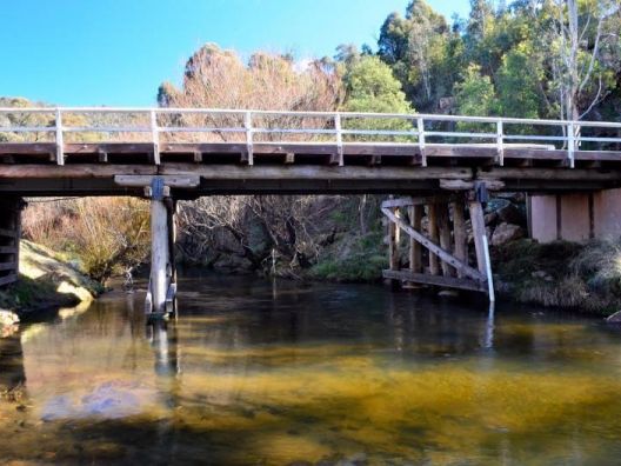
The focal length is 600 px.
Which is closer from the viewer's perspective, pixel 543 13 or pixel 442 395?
pixel 442 395

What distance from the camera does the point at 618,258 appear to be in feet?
44.1

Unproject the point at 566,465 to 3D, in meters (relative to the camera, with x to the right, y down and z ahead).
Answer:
(2.15, 1.95, 5.11)

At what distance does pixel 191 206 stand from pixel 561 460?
24.4 m

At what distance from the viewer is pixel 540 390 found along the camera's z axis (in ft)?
24.6

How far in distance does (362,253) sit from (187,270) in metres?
11.8

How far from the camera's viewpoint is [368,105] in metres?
26.9

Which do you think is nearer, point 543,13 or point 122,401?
point 122,401

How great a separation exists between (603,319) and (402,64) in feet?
114

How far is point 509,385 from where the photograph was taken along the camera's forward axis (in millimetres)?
7724

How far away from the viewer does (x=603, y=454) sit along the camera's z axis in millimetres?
5341

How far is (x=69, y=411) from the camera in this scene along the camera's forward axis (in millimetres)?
6602

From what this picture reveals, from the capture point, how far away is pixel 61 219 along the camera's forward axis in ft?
77.5

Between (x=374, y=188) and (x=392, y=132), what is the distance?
7.14ft

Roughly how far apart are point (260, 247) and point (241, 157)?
16.6m

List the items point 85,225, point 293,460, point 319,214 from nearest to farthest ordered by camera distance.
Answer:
point 293,460, point 85,225, point 319,214

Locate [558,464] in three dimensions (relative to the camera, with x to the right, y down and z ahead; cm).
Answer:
(209, 195, 514)

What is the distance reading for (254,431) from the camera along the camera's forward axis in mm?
5976

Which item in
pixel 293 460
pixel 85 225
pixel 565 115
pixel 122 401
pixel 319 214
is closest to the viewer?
pixel 293 460

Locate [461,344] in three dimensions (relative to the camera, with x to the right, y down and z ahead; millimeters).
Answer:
(2613, 1924, 10484)

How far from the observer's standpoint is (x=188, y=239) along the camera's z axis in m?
36.9

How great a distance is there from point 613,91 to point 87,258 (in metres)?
22.0
